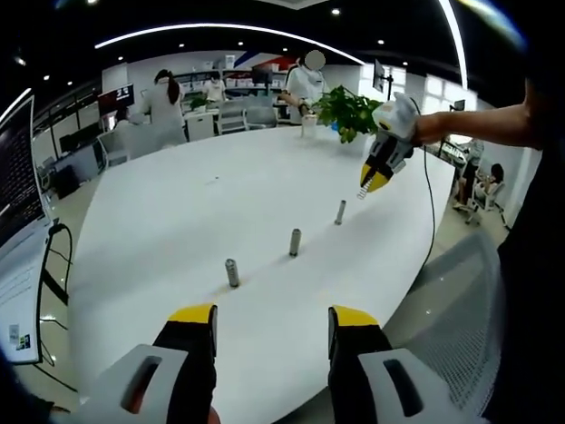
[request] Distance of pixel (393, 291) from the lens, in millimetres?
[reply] ~277 mm
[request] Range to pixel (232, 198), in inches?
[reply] ~19.4 in
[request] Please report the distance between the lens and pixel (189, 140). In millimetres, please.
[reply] ~2581 mm
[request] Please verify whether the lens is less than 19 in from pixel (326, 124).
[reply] nope
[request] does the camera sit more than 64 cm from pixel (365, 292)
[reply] nope
